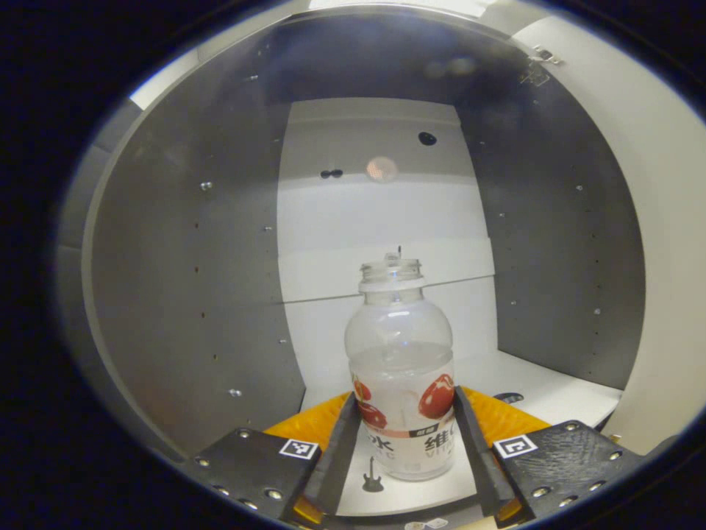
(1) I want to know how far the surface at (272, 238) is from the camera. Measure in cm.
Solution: 35.6cm
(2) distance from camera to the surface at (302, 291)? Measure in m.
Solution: 0.374m
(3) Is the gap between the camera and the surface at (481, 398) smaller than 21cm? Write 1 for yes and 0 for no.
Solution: 1
